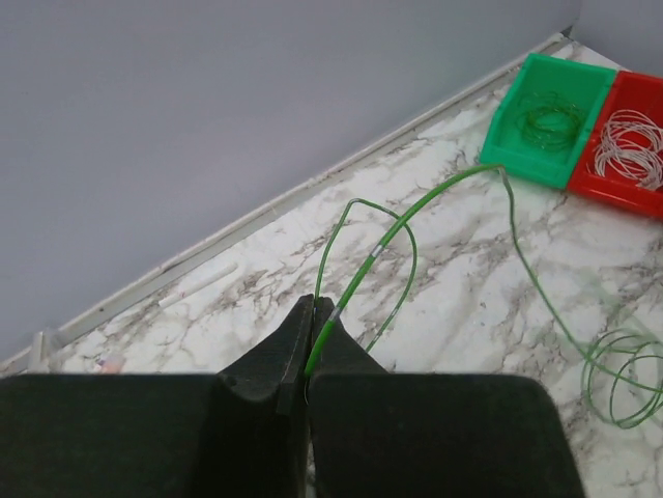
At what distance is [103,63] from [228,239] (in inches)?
11.65

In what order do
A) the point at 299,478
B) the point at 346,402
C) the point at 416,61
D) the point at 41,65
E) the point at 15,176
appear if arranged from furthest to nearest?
the point at 416,61, the point at 15,176, the point at 41,65, the point at 299,478, the point at 346,402

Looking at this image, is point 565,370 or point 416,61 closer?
point 565,370

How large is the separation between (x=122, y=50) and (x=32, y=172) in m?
0.168

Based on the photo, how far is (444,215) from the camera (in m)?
0.586

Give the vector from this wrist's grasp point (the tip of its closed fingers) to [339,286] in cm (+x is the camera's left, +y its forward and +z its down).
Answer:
(-1.3, 41.0, 2.6)

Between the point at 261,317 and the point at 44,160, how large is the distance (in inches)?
12.21

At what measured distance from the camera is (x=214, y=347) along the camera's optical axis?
54.9 cm

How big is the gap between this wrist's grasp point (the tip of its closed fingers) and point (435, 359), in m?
0.380

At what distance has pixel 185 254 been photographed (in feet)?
2.073

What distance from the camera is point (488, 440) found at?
0.099ft

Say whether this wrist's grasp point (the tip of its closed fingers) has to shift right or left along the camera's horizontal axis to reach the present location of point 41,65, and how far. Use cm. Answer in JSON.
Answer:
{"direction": "left", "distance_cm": 26.4}

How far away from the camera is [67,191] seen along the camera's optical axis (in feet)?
1.540

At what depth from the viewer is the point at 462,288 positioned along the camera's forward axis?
52.8 centimetres

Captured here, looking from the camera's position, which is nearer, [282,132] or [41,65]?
[41,65]

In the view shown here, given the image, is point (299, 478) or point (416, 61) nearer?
point (299, 478)

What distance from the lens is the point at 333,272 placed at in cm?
57.2

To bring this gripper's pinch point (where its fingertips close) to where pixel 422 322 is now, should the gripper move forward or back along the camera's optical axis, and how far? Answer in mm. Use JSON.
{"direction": "forward", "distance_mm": 366}

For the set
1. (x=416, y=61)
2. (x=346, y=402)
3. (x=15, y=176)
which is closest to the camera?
(x=346, y=402)

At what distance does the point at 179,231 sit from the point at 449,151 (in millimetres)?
434

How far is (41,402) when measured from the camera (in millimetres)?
32

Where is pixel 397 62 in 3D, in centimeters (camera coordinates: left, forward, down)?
(-9.2, 59.4, -28.1)

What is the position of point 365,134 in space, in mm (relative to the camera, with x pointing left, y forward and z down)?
(-50, 667, -196)

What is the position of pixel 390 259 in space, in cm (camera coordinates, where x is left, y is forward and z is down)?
(-7.7, 56.7, 0.8)

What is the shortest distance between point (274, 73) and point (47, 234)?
0.345 meters

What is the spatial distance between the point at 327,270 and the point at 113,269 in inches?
12.42

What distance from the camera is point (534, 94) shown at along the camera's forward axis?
0.630 meters
